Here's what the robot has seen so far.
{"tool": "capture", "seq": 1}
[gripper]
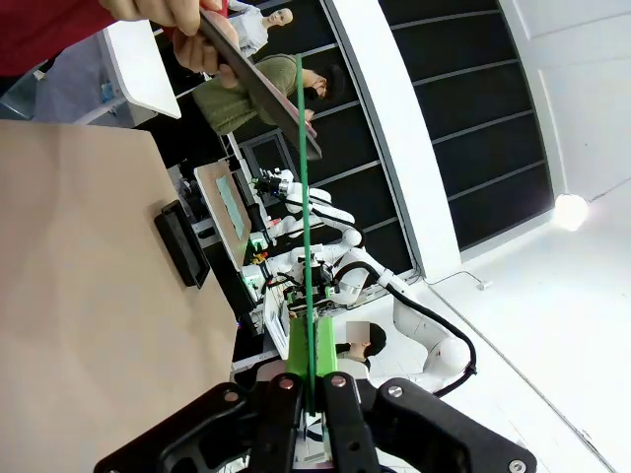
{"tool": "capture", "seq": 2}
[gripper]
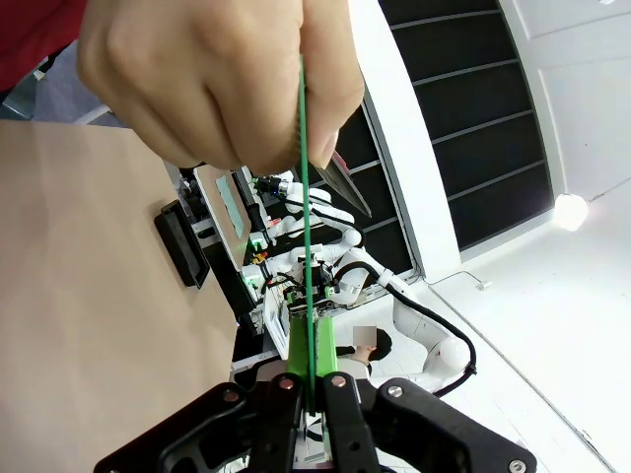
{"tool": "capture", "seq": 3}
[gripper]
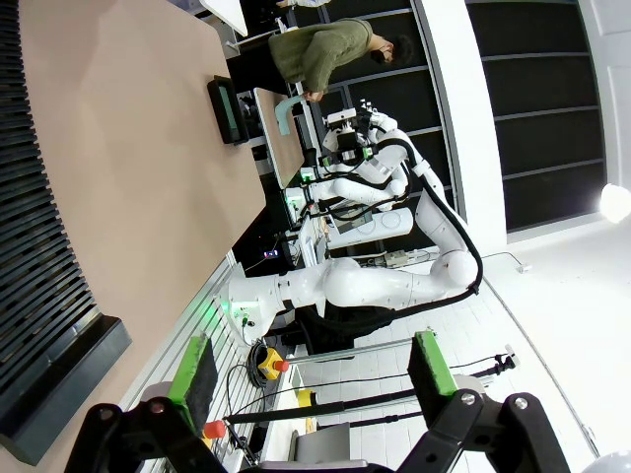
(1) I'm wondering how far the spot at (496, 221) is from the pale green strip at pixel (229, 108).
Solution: approx 483 cm
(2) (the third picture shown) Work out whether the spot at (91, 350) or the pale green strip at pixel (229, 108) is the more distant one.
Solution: It would be the pale green strip at pixel (229, 108).
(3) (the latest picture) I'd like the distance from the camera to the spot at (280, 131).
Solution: I'd estimate 217 cm.
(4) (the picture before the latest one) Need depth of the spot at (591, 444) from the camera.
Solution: Estimated at 183 cm.
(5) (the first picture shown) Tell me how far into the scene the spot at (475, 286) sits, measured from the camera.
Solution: Roughly 454 cm.
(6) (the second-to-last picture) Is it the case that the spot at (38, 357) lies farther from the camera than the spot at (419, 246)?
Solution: no
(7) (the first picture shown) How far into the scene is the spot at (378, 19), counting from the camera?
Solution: Estimated at 403 cm.
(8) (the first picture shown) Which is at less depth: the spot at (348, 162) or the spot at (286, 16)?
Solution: The spot at (286, 16) is closest.
